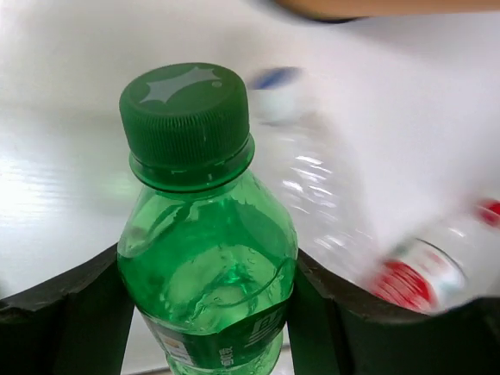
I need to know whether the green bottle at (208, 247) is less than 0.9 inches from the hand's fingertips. No
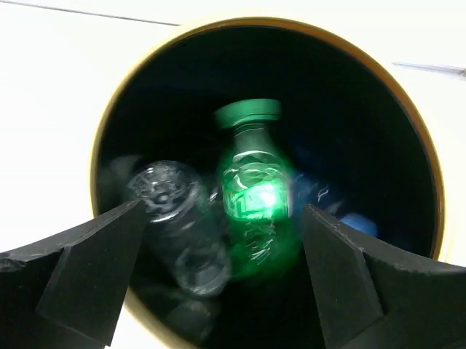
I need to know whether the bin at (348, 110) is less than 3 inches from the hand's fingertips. No
